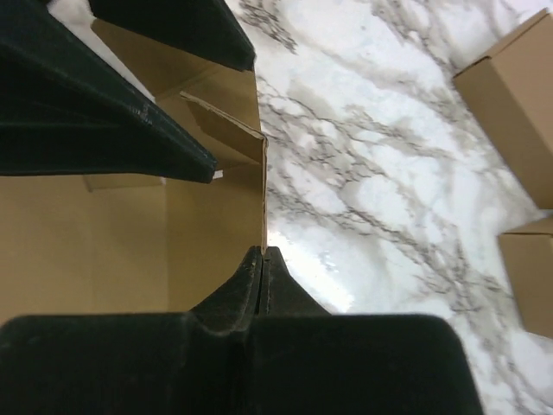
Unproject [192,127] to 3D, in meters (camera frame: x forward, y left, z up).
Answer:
(0.200, 0.051, 0.048)

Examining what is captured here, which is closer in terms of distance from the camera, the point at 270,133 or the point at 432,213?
the point at 270,133

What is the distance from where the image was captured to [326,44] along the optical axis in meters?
0.341

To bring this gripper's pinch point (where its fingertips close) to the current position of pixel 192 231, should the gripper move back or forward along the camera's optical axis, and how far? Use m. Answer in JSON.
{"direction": "forward", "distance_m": 0.093}

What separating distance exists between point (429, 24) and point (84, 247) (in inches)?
15.99

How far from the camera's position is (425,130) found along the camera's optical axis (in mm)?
358

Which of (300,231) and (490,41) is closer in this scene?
(300,231)

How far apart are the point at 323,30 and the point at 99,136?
30.0 cm

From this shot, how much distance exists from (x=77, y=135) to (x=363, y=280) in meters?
0.286

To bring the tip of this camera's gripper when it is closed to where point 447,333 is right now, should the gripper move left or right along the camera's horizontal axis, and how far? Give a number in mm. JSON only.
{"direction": "right", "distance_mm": 23}

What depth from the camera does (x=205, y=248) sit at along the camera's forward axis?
22.9 centimetres

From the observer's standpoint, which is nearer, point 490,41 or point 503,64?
point 503,64

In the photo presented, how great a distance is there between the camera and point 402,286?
0.342 meters

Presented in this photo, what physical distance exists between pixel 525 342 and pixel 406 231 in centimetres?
18.7

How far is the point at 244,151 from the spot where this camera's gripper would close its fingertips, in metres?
0.052

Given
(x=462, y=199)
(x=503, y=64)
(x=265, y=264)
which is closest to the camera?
(x=265, y=264)

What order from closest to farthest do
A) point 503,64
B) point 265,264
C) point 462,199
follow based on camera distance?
point 265,264 → point 503,64 → point 462,199

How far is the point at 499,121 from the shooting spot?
1.145 feet

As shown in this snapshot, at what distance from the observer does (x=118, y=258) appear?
0.266 metres

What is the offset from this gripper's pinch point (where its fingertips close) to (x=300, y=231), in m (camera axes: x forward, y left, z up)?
(0.175, -0.026, -0.001)

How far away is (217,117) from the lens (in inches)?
5.92

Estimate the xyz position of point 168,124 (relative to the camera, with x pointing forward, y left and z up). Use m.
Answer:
(0.107, 0.035, 0.027)

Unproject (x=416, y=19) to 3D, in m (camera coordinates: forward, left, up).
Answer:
(0.364, -0.149, 0.205)

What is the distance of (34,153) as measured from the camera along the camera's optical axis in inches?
4.48

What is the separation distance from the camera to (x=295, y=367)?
0.031 m

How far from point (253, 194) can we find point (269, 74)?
0.584ft

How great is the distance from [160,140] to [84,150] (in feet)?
0.102
